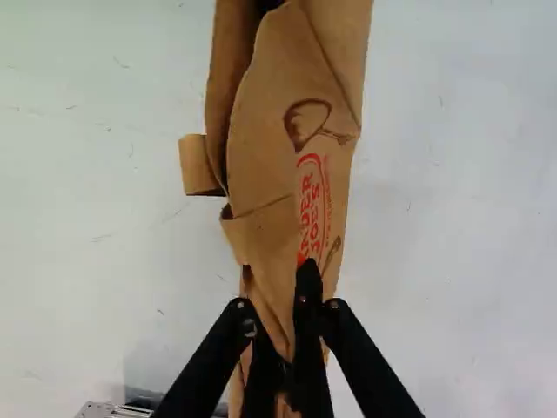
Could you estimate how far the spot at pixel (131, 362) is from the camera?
That's 476 mm.
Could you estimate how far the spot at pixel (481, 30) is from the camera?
That's 337 mm.
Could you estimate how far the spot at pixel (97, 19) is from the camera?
That's 318 mm.
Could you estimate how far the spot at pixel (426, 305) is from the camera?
That's 465 mm.
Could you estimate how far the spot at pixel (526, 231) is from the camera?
That's 430 mm.
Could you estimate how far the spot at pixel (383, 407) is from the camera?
That's 79 mm.
